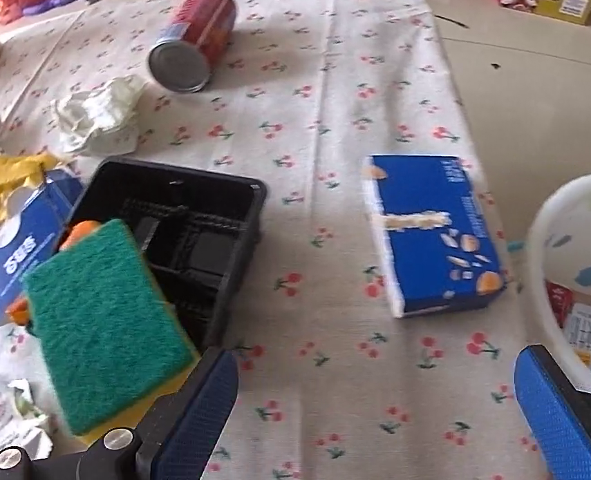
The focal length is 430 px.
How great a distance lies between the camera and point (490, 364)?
19.5cm

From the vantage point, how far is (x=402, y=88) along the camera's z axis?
11.94 inches

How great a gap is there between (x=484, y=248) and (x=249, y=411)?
143 mm

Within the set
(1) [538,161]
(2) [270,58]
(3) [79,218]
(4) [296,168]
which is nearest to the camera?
(3) [79,218]

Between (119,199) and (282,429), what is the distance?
6.47 inches

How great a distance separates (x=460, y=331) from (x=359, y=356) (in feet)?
0.183

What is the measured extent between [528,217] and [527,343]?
0.467 metres

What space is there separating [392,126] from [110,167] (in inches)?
7.38

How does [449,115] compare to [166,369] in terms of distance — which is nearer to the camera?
[166,369]

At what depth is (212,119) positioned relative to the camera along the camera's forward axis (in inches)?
11.55

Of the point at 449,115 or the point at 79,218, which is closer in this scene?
the point at 79,218

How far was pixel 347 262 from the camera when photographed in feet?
0.742

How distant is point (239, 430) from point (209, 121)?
0.674ft

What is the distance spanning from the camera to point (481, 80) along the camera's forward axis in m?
0.760

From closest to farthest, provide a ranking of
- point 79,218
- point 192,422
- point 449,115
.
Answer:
point 192,422 < point 79,218 < point 449,115

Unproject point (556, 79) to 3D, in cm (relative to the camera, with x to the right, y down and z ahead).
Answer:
(56.1, -36.5, 76.4)

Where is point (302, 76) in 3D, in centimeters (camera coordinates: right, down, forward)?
(0.2, -12.4, 30.7)

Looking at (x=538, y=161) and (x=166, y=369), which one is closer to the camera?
(x=166, y=369)

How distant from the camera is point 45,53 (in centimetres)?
37.3

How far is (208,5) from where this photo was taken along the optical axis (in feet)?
0.975

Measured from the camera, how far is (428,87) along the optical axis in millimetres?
303

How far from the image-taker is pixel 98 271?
17.0 cm

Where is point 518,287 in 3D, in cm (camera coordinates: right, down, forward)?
(12.4, 2.7, 21.5)
